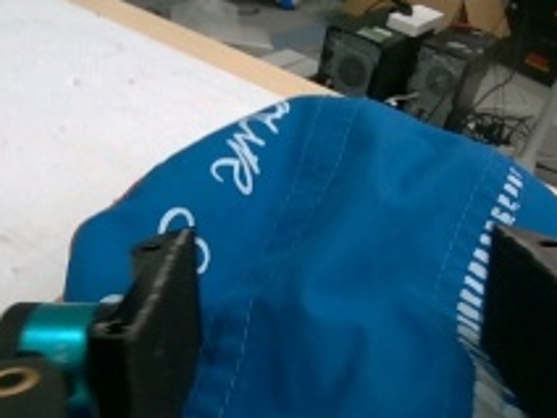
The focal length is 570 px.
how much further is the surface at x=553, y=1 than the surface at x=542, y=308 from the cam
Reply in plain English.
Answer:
2.36 m.
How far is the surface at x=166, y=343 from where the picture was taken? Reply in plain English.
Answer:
It's 0.08 m away.
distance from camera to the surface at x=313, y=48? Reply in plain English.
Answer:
The camera is 2.44 m from the surface at x=313, y=48.
